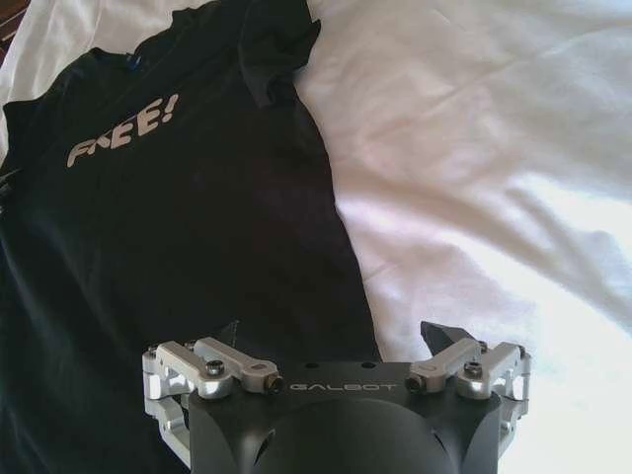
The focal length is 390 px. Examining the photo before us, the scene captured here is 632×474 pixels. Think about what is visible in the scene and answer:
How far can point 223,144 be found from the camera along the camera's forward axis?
402 mm

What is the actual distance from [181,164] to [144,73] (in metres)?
0.22

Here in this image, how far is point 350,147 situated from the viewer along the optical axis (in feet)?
1.11

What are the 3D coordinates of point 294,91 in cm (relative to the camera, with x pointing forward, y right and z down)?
(39.2, -1.7, -15.2)

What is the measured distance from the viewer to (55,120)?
58.4 centimetres

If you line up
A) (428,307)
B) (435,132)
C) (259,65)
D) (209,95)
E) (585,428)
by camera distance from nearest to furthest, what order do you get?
(585,428), (428,307), (435,132), (259,65), (209,95)

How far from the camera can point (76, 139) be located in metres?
0.53

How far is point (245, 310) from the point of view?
0.991 feet

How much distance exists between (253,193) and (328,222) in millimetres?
85

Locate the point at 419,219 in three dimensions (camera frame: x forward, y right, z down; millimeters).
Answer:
(277, 77, -15)

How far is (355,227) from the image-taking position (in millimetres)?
300

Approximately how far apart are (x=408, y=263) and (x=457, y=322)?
0.168 ft

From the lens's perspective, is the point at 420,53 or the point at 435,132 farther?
the point at 420,53

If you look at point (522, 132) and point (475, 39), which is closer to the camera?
point (522, 132)

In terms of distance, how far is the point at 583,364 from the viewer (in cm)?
20.4

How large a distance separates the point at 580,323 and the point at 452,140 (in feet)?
0.49

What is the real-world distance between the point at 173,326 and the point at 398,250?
0.19m

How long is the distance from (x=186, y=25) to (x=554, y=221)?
21.63 inches

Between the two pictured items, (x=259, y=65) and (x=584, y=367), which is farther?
(x=259, y=65)

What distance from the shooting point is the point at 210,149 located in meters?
0.41

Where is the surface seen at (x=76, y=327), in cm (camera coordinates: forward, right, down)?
(35.8, -21.9, 8.1)

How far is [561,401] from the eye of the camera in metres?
0.20

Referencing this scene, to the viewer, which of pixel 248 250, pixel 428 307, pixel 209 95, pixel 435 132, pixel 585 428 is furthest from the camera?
pixel 209 95
